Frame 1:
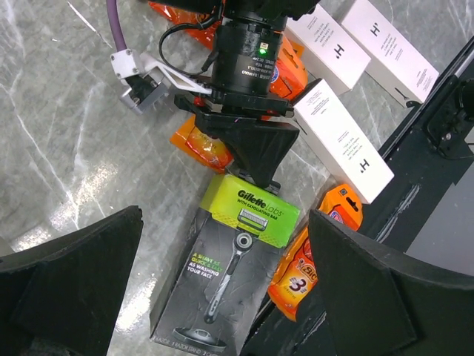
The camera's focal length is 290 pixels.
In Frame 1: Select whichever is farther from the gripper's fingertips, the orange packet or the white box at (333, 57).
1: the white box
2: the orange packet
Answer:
1
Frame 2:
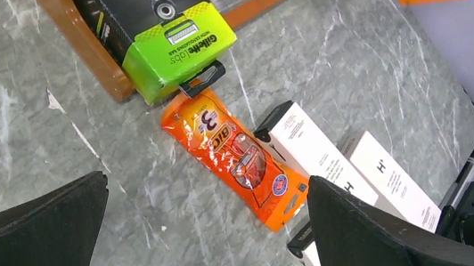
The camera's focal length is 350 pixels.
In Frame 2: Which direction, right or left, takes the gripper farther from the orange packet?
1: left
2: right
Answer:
2
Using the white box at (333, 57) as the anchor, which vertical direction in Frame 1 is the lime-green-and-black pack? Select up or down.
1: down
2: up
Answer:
1
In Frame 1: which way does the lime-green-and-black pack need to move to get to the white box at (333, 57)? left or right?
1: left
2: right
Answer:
2
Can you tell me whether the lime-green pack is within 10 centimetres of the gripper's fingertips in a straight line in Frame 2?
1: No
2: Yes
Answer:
1
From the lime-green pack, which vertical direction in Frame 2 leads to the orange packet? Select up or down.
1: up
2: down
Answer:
2
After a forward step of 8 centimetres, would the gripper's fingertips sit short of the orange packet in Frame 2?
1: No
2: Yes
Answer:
2
